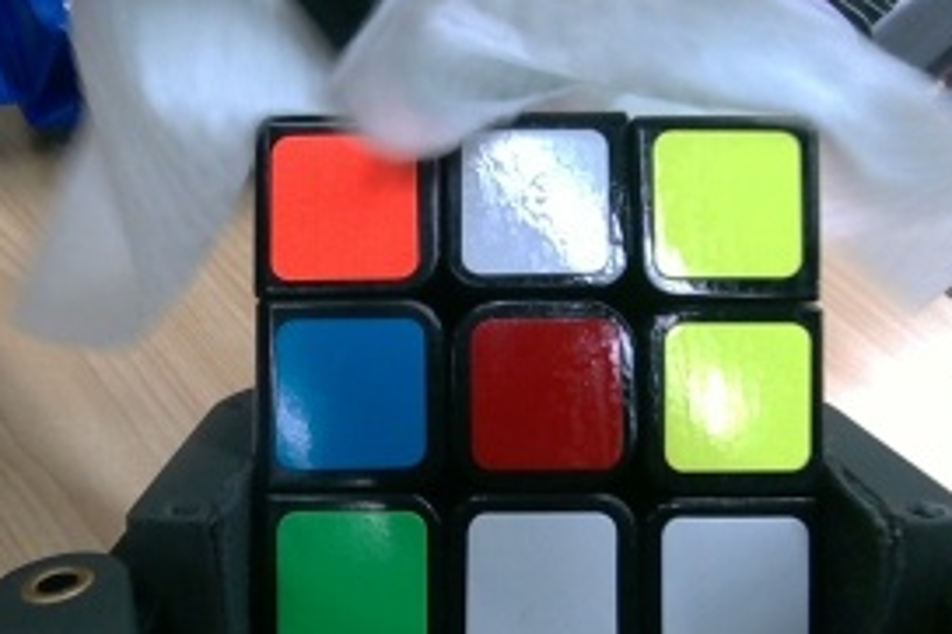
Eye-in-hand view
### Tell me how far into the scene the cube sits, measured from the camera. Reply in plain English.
7.8 cm.

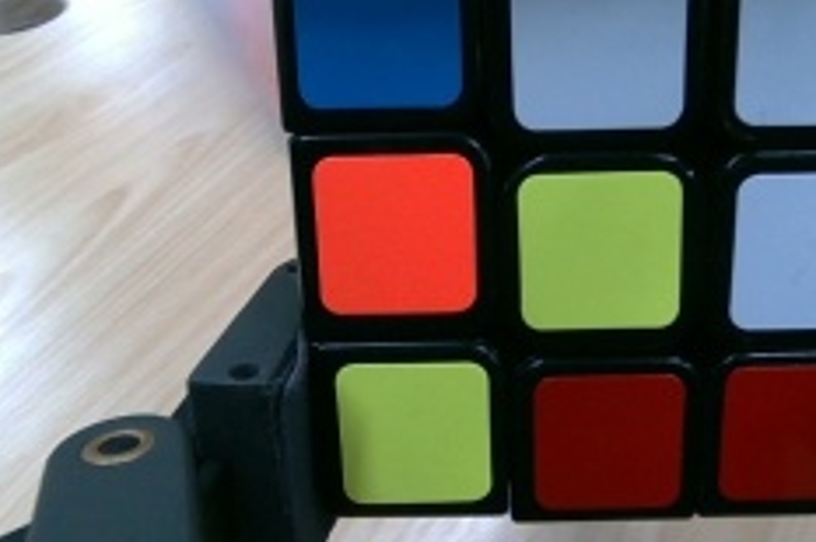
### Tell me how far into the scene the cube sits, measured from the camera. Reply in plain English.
7.7 cm.

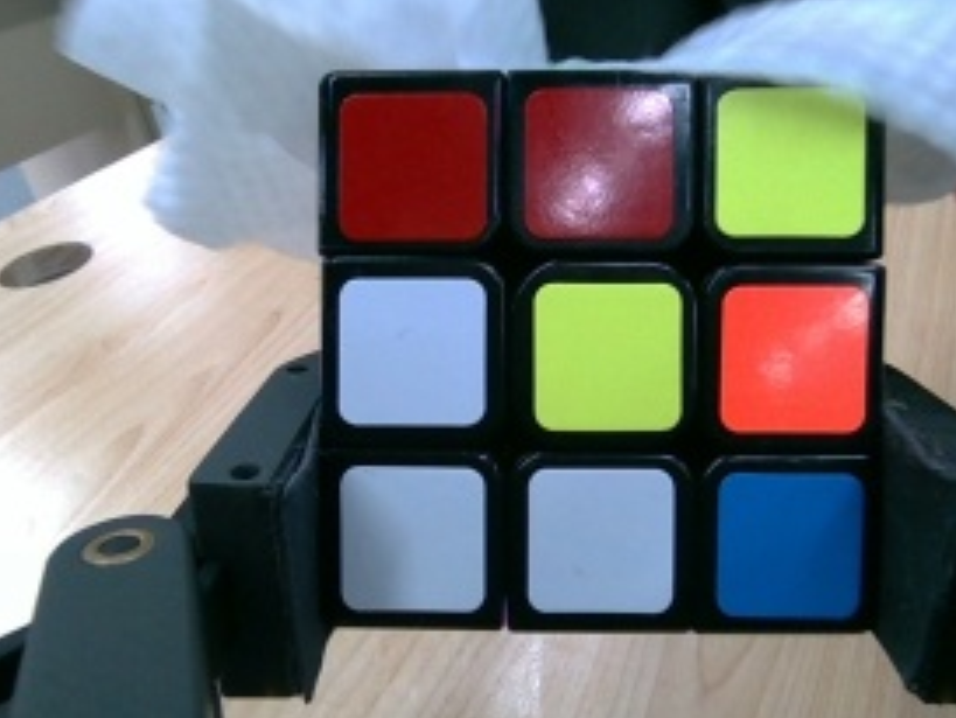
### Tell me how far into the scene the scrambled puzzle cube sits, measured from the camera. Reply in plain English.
8.0 cm.

